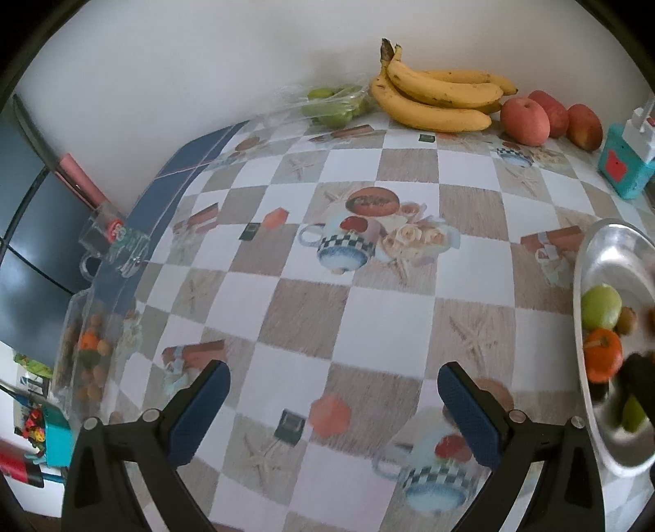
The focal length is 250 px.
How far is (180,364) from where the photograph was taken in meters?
0.212

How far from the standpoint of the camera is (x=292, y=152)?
31.1 cm

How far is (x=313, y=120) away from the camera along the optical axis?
0.360 m

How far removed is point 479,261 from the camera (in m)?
0.179

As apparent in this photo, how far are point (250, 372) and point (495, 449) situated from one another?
7.12 inches

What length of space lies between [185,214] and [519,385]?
44.4cm

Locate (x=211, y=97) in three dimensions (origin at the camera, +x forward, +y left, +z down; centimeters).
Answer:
(40.8, 27.7, -44.2)

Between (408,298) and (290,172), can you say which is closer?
(408,298)

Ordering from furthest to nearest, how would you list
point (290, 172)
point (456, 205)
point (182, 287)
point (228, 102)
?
point (228, 102), point (290, 172), point (182, 287), point (456, 205)

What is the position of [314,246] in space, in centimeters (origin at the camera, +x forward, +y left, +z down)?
(23.0, 1.6, -3.8)

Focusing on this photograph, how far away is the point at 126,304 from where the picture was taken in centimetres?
28.8

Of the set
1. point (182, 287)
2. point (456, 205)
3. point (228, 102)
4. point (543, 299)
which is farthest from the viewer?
point (228, 102)

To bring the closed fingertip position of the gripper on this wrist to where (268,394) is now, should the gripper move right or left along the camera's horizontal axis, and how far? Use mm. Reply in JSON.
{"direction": "left", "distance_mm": 48}

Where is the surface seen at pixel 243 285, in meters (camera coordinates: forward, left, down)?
(0.233, 0.085, -0.003)

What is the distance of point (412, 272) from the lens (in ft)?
0.630

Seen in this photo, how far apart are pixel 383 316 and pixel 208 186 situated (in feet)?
1.078

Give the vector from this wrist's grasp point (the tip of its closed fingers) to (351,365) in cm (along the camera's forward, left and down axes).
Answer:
(4.2, -1.4, 2.0)

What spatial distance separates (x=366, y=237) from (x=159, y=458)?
0.695ft

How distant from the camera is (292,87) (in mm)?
360

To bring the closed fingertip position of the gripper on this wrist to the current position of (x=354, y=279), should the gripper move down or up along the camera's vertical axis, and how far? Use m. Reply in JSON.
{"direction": "up", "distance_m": 0.042}

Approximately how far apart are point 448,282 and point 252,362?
169mm

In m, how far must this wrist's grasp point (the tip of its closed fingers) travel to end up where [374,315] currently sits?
0.065

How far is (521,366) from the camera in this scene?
0.135 m

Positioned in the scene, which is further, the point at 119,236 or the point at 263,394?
the point at 119,236

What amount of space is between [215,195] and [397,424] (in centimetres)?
35.2

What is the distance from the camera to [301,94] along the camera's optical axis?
36.4 cm
